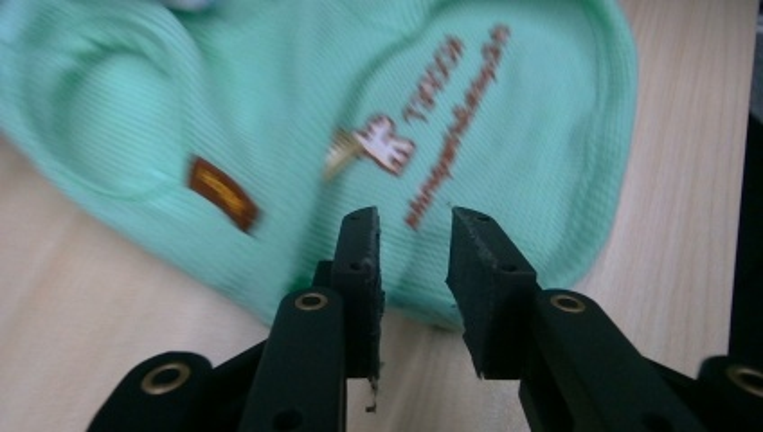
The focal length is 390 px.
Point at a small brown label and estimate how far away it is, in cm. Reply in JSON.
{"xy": [222, 191], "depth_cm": 13.3}
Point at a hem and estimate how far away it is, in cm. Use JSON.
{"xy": [447, 319], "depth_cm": 12.2}
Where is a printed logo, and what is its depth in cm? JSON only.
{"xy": [387, 144], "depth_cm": 15.3}
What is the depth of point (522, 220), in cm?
14.7
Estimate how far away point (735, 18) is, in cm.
17.9
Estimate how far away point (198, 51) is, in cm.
15.0
